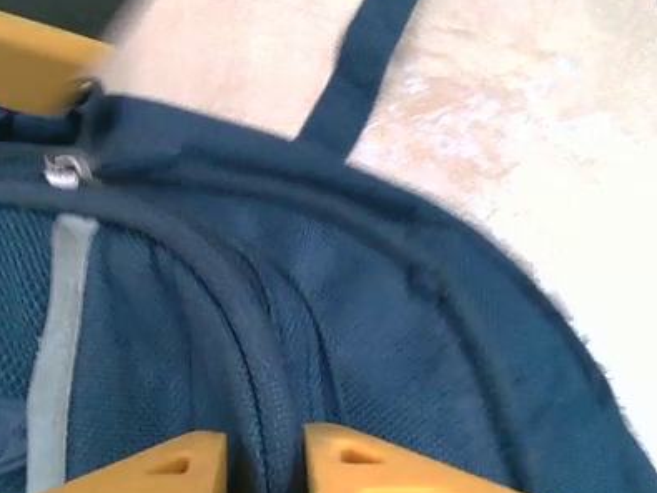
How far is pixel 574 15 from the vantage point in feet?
0.93

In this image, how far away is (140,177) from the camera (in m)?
0.18

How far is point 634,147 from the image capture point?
0.26 m

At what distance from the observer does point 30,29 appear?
0.09 m

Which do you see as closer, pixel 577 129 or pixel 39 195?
pixel 39 195

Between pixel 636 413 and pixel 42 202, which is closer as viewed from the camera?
pixel 42 202

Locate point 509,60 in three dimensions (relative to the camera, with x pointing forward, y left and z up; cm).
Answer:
(27.9, -7.6, 7.8)

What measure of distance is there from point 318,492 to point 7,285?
0.08 meters

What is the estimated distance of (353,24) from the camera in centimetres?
28.6

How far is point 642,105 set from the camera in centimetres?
26.7

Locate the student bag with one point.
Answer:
(395, 322)

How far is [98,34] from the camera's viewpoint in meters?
0.09

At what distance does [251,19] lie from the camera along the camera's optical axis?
29.7 centimetres

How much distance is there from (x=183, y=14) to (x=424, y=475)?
0.28 meters

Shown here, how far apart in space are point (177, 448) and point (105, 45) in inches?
2.31

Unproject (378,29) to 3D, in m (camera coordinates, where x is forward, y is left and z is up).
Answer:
(0.283, -0.021, 0.095)
